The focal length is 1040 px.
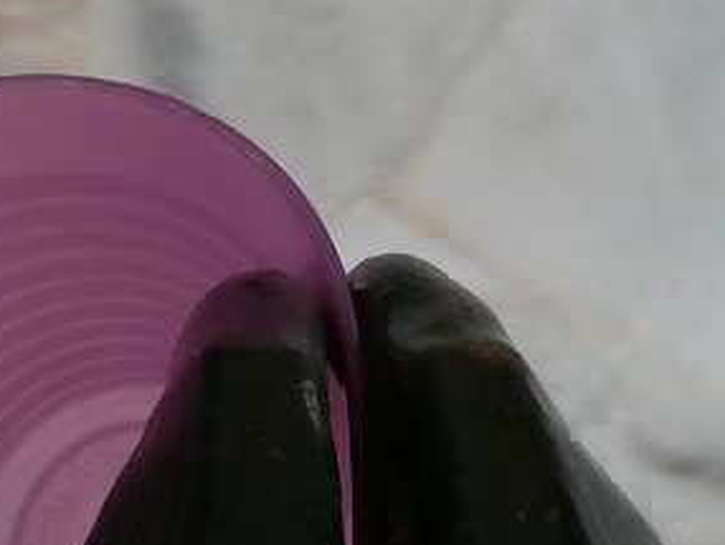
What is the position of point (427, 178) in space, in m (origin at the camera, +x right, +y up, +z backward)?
(0.049, 0.072, -0.799)

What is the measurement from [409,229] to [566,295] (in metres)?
0.12

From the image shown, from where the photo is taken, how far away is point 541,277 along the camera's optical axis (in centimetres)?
77.8

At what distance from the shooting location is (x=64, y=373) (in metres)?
0.14

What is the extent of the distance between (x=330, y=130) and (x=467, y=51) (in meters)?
0.12

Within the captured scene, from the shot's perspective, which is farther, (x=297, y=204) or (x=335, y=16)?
(x=335, y=16)

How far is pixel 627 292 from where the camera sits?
774 millimetres

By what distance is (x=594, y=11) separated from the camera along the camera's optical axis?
828mm

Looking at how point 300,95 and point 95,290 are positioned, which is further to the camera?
point 300,95

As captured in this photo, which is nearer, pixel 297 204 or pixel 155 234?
pixel 297 204

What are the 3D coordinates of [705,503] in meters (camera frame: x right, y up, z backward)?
(0.228, -0.154, -0.724)

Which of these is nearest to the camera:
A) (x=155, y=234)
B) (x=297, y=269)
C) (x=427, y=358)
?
(x=427, y=358)

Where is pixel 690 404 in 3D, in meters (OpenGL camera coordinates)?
(0.225, -0.090, -0.744)

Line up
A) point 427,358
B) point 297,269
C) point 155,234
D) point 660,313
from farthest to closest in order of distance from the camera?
1. point 660,313
2. point 155,234
3. point 297,269
4. point 427,358

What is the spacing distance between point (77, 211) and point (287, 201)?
3.7cm

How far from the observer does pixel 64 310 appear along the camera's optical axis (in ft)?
0.43

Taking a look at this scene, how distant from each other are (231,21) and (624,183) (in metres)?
0.33

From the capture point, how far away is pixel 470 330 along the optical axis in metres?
0.08

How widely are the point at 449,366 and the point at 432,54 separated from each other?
76.8 centimetres

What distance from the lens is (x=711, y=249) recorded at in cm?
78.3

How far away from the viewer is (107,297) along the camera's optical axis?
0.13m

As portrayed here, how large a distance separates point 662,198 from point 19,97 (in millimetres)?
727

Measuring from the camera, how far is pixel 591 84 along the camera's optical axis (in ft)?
2.68
